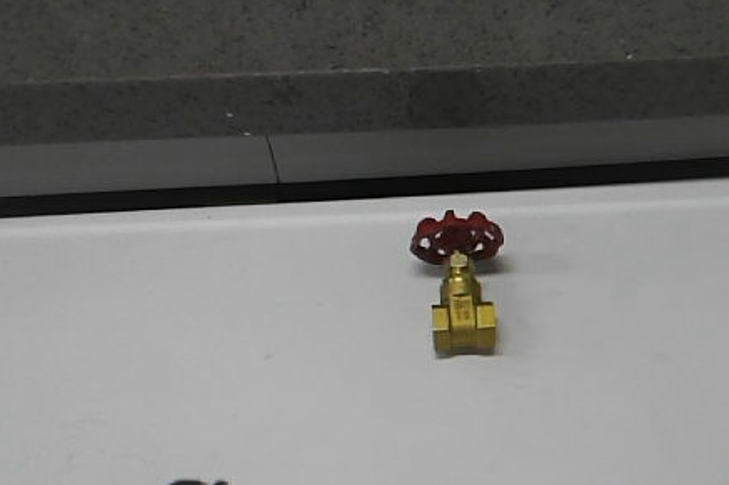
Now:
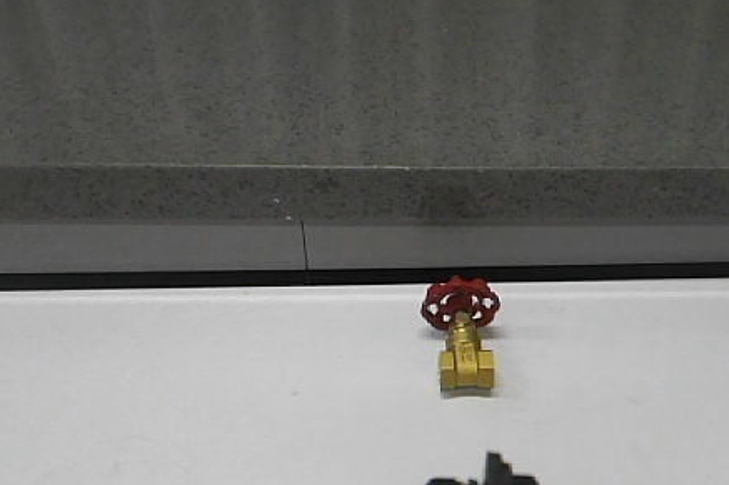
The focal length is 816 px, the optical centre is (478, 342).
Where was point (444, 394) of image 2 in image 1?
[438, 354]
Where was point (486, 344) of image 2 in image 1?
[488, 286]
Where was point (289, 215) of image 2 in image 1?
[247, 131]
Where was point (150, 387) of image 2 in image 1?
[106, 352]
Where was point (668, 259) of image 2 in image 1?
[711, 154]
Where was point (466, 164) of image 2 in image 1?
[459, 61]
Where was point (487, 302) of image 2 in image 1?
[489, 235]
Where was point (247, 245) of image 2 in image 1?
[205, 160]
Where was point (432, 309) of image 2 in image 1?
[425, 243]
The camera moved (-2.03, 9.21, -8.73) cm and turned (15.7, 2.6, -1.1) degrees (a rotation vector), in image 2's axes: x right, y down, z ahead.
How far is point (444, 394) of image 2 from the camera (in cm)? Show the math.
In image 1: (438, 354)
Lens distortion: small
Corrected for the turn = (438, 354) rotated by (-15.7, -2.6, 1.1) degrees = (396, 584)
Parallax in y = 584 - 394 = 190 px
Pixels from centre = 584 - 342 = 242 px
Depth = (focal length * move down - pixels from centre * move ahead) / parallax = (816 * 9.21 - 242 * (-8.73)) / 190 = (7515.36 - (-2112.66)) / 190 = 9628.02 / 190 = 50.7 cm
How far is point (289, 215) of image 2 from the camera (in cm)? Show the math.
In image 1: (247, 131)
Lens distortion: small
Corrected for the turn = (247, 131) rotated by (-15.7, -2.6, 1.1) degrees = (216, 353)
Parallax in y = 353 - 215 = 138 px
Pixels from centre = 353 - 342 = 11 px
Depth = (focal length * move down - pixels from centre * move ahead) / parallax = (816 * 9.21 - 11 * (-8.73)) / 138 = (7515.36 - (-96.03)) / 138 = 7611.39 / 138 = 55.2 cm
